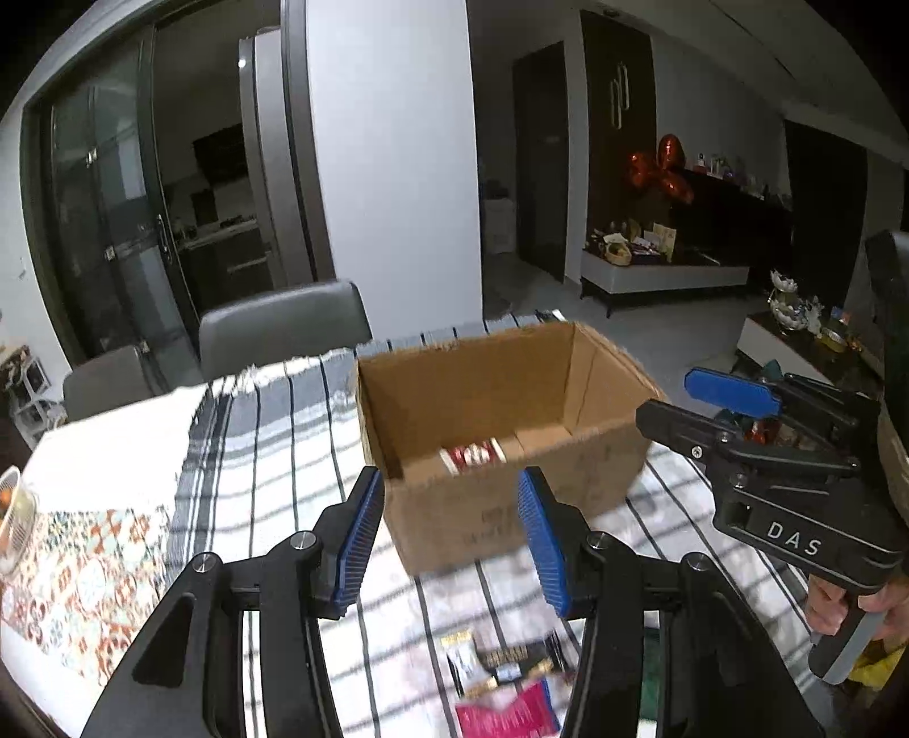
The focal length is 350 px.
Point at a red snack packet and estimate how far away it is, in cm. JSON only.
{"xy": [459, 455], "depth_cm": 38.1}
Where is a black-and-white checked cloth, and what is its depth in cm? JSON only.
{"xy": [276, 452], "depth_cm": 42.1}
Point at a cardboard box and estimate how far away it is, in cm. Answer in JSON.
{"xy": [554, 390], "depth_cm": 39.1}
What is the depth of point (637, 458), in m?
0.27
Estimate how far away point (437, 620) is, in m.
0.25
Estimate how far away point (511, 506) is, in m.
0.24
